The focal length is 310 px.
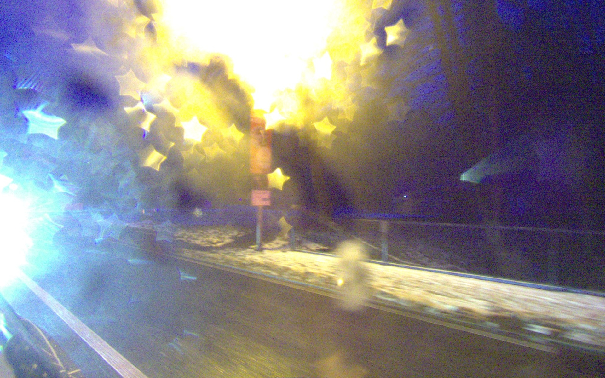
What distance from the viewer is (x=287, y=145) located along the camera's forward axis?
1719 cm

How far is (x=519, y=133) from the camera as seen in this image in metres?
18.8

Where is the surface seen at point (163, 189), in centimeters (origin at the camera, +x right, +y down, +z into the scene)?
(-1971, 17, 4599)

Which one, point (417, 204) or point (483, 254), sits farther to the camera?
point (417, 204)

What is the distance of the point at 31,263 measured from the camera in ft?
24.0

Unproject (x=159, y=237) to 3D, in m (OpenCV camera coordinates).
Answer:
(-5.23, 1.80, 11.86)

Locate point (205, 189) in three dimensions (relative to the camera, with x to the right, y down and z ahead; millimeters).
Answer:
(-13216, 268, 45190)

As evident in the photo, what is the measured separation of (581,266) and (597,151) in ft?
27.7

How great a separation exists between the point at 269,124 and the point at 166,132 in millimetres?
66323

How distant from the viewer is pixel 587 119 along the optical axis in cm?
1669

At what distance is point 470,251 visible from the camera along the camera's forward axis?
1310cm

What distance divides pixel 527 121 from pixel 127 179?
6578cm

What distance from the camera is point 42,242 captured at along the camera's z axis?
1125 cm

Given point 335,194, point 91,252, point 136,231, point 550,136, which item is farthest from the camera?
point 550,136

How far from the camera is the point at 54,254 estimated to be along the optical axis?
866cm

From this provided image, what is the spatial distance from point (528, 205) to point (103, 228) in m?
37.0

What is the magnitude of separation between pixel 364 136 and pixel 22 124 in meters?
37.5

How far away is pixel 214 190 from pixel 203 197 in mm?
2355

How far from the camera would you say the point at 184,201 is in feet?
143

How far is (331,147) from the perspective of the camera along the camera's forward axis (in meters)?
17.5

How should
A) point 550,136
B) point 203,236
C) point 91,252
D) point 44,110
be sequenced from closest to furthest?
point 91,252, point 203,236, point 550,136, point 44,110

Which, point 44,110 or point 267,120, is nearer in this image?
point 267,120

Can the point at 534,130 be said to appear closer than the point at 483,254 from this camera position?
No
